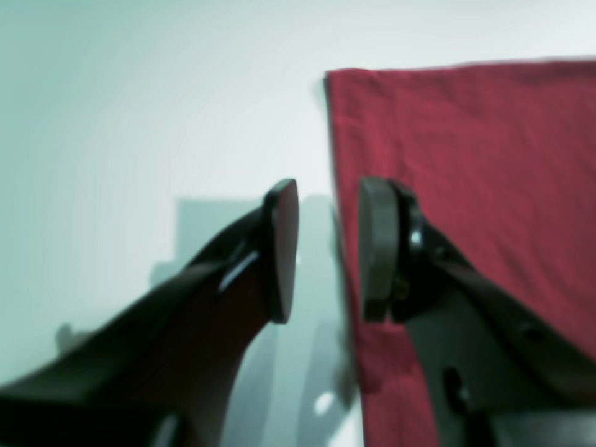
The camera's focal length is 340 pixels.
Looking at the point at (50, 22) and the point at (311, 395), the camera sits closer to the point at (311, 395).
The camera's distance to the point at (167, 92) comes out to 19.9 cm.
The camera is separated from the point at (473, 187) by 17.0 cm.
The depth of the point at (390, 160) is 17.8 cm.
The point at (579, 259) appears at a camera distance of 15.2 cm.
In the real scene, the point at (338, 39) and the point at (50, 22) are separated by 17.6 cm, point to point.
